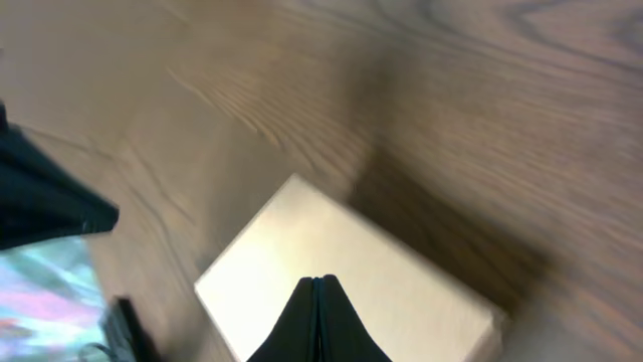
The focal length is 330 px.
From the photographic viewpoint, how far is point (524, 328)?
0.256 meters

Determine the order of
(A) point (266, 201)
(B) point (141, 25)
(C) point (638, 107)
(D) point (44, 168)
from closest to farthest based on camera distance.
(D) point (44, 168), (C) point (638, 107), (A) point (266, 201), (B) point (141, 25)

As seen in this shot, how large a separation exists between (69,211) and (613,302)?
368 mm

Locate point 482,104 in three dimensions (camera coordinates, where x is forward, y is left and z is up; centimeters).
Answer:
(32.4, -16.4, 7.5)

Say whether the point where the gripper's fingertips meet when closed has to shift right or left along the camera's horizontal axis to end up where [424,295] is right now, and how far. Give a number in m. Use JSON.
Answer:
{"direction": "right", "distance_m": 0.068}

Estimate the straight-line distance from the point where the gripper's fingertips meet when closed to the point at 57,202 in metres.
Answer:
0.181

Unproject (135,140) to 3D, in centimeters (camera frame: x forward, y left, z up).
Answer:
(77.5, 43.9, 9.4)

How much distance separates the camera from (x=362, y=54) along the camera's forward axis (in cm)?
43.4

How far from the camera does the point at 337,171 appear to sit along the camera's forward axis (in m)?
0.405

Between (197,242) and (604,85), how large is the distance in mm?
537

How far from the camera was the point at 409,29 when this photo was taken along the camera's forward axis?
40.1cm

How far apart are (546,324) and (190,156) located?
0.574 m

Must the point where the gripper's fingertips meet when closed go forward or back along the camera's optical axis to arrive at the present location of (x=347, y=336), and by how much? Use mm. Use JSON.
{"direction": "back", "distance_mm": 33}

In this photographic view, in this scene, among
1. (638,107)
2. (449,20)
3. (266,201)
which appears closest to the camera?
(638,107)

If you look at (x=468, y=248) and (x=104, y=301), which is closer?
(x=468, y=248)

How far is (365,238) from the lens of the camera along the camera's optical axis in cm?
24.5

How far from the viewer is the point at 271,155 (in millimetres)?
481

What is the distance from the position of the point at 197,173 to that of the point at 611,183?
0.553 metres

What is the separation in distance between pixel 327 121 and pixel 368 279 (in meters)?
0.253

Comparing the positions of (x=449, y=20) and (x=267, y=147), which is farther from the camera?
(x=267, y=147)

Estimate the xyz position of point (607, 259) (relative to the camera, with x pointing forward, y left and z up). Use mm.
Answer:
(239, -214, -60)

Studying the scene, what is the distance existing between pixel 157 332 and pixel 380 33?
0.564 m

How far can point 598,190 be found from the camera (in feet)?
0.831

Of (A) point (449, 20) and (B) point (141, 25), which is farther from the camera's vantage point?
(B) point (141, 25)

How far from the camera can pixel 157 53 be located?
79.7 cm

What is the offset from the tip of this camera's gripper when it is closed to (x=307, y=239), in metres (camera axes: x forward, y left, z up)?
(0.179, 0.009, -0.016)

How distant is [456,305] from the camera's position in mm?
197
